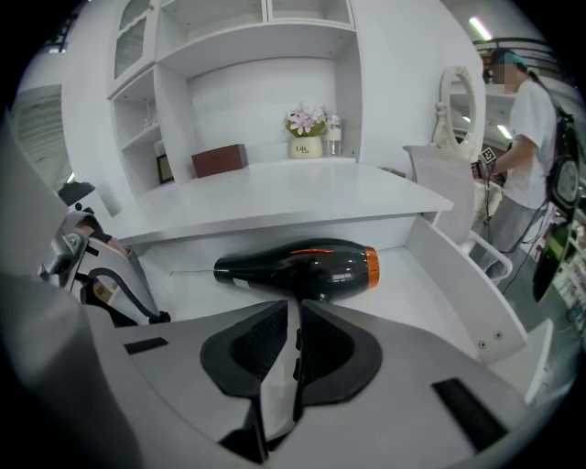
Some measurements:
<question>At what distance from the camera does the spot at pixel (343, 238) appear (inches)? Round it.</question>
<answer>That's 9 in.</answer>
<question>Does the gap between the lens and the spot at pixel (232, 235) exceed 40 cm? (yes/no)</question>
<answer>No</answer>
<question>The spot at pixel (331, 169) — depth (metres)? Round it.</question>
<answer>I'd estimate 0.36 m.</answer>
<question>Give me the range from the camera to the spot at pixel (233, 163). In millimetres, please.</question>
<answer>Approximately 485 mm.</answer>
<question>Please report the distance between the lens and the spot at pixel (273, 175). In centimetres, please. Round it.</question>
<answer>Approximately 33 cm.</answer>
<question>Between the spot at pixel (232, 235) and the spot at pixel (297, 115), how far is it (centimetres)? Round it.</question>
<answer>My estimate is 45 cm.</answer>
